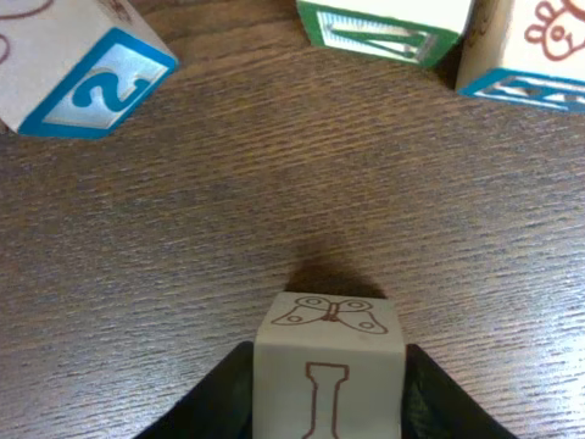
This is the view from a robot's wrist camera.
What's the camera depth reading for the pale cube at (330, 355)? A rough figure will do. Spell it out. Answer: eight centimetres
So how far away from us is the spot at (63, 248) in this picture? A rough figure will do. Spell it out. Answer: twelve centimetres
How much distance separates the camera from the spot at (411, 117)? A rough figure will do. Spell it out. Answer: ten centimetres
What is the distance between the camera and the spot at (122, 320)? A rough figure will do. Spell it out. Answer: twelve centimetres
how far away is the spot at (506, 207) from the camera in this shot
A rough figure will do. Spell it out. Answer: ten centimetres
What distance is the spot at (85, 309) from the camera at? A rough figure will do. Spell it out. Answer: twelve centimetres
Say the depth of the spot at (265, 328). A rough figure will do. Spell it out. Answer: eight centimetres
